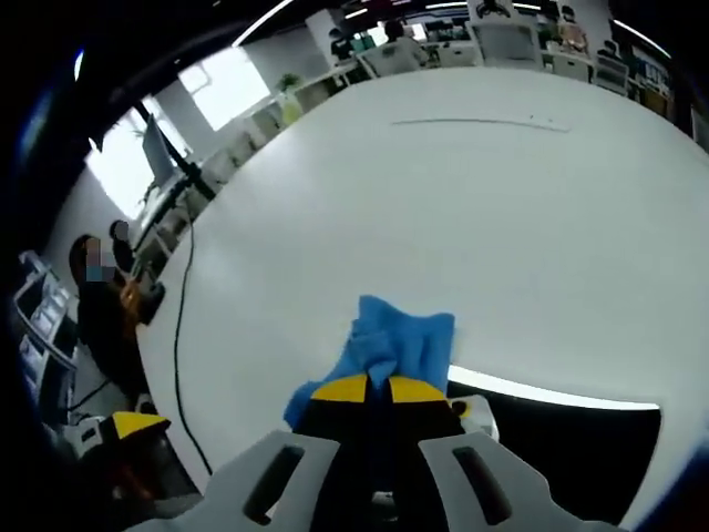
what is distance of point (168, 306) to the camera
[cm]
Depth: 30.4 cm.
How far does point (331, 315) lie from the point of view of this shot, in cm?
That's 17.8 cm.
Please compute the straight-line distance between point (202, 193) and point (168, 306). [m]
Around 0.576 m.
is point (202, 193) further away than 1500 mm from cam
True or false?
false
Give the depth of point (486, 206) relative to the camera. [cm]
The camera is 18.3 cm from point (486, 206).
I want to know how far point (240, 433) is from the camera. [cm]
Depth: 14.1 cm.
